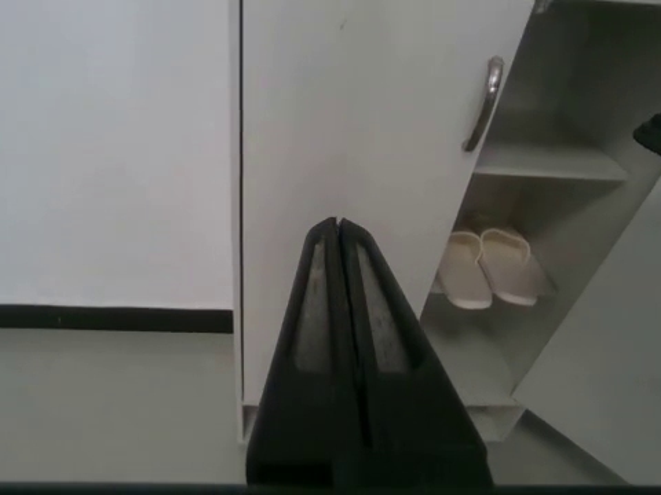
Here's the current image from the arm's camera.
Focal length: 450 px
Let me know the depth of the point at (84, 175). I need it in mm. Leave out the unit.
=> 488
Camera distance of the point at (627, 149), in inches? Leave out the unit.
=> 16
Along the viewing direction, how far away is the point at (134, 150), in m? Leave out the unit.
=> 0.48
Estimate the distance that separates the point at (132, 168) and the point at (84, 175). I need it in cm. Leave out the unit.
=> 6
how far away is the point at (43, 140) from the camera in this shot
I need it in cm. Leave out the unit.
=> 46
